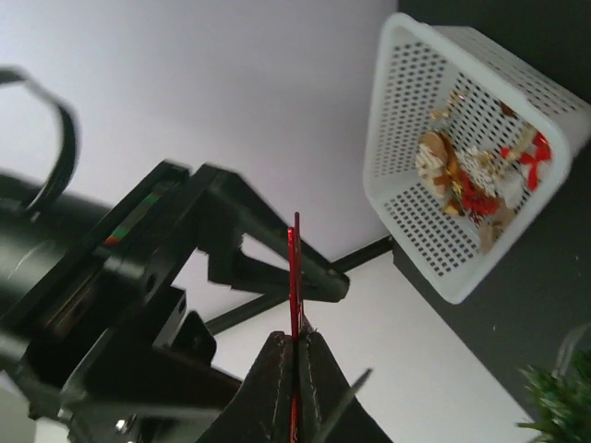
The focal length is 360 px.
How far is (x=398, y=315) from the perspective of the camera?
86.5 cm

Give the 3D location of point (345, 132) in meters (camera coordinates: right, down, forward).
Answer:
(0.097, -0.183, 0.726)

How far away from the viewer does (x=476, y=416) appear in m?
0.689

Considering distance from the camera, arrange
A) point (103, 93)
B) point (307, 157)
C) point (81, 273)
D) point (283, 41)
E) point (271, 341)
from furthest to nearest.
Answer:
point (307, 157) > point (283, 41) > point (103, 93) > point (81, 273) > point (271, 341)

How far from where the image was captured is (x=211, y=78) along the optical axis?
562 mm

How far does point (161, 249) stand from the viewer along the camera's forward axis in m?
0.132

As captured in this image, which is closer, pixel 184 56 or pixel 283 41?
pixel 184 56

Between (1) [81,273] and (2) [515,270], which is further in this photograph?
(2) [515,270]

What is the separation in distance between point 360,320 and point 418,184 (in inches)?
15.06

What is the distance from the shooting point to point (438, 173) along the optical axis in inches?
22.89

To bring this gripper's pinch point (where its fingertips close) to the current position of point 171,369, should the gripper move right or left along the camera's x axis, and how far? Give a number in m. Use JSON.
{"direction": "left", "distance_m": 0.039}

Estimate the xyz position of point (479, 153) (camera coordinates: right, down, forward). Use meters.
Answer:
(0.252, -0.097, 0.498)

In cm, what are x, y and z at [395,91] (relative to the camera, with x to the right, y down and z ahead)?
(13.6, -18.2, 49.7)

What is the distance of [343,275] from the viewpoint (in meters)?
0.170

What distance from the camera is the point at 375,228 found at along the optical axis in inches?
37.95

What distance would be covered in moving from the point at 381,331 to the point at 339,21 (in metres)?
0.648

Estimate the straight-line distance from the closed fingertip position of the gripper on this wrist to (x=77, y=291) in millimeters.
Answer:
76

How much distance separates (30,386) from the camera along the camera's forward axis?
106 mm

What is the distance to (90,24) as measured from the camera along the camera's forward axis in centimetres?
46.2

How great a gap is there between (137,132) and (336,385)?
588mm

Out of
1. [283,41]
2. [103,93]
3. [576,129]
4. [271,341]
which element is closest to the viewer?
[271,341]

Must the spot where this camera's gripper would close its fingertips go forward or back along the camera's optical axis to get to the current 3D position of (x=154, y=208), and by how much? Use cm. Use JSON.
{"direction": "forward", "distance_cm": 4.8}

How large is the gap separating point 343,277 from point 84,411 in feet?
0.364

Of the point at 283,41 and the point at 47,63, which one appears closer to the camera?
the point at 47,63

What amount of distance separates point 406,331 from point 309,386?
837 millimetres

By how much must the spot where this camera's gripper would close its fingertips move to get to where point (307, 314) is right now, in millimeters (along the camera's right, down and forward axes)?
(26, 193, 812)

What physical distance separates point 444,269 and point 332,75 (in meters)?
0.381
